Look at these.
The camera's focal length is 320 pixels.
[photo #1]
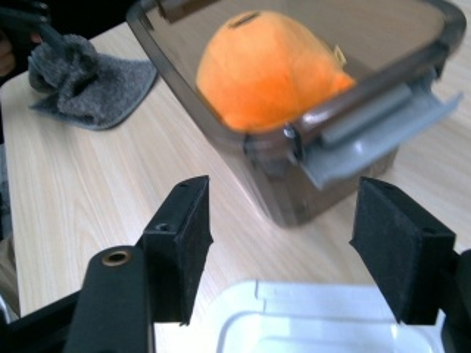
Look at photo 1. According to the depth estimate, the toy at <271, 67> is 23.1 centimetres from the camera.
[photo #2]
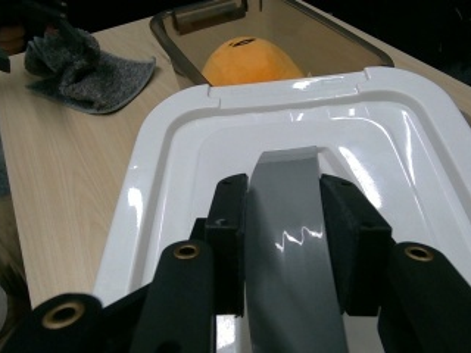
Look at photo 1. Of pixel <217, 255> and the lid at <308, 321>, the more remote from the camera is pixel <217, 255>.
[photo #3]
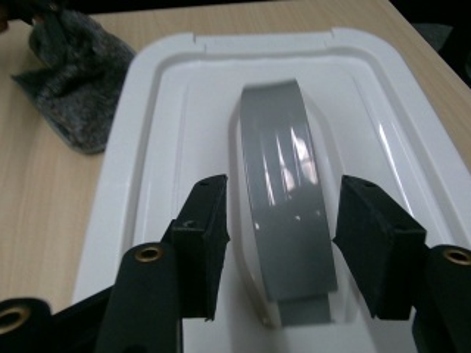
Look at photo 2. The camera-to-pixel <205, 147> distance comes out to 17.5 centimetres.
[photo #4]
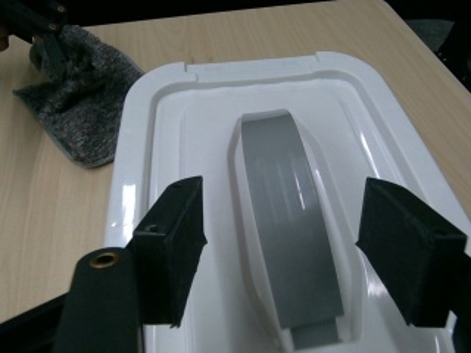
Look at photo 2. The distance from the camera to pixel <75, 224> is 34.2 centimetres.
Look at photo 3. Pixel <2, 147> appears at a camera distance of 33.7 centimetres.
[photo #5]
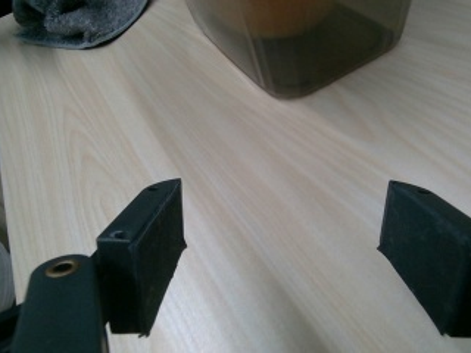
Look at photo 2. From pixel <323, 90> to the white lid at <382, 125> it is 3.9 centimetres.
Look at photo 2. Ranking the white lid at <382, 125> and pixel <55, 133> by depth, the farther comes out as pixel <55, 133>.
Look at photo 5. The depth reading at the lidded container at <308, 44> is 21.1 centimetres.
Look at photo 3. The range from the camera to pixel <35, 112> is 36.6 centimetres.
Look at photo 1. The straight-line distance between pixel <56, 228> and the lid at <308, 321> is 26.1 centimetres.
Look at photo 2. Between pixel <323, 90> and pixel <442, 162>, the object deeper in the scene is pixel <323, 90>.
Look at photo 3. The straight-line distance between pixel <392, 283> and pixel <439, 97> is 40.1 centimetres.
